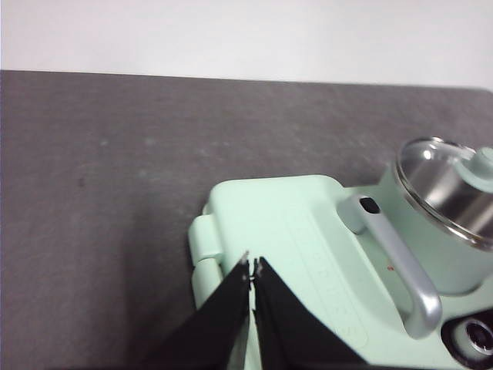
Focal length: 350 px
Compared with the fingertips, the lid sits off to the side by 21.7 cm right.
